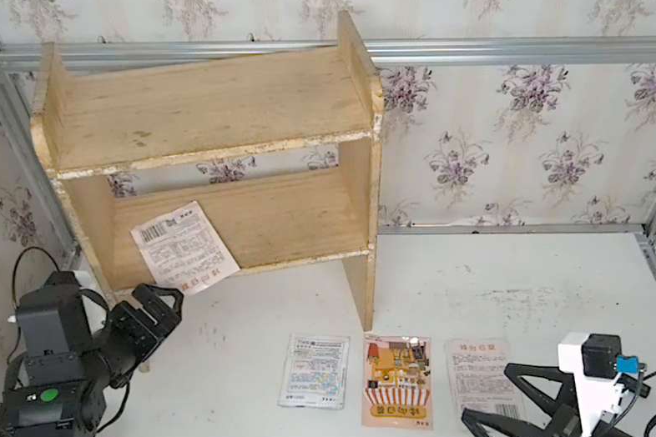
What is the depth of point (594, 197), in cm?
123.7
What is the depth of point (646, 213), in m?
1.26
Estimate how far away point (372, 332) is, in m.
1.07
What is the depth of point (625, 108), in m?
1.08
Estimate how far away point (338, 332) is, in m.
1.07
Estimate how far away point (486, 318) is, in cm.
110.2
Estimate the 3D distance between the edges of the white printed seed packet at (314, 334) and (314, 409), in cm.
13.5
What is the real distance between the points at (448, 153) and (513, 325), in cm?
34.4
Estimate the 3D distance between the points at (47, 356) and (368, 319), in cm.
56.9
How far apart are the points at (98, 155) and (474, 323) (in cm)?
67.8
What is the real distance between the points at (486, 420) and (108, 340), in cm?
41.7
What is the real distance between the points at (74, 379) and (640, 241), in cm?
108.7
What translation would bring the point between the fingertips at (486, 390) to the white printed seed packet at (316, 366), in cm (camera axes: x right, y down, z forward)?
-19.4, 2.7, 39.7
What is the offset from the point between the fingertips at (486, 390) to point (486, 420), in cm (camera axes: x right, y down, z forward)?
-1.3, 1.9, -5.5
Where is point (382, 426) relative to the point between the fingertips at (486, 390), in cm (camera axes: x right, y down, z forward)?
-8.7, 11.3, 33.7
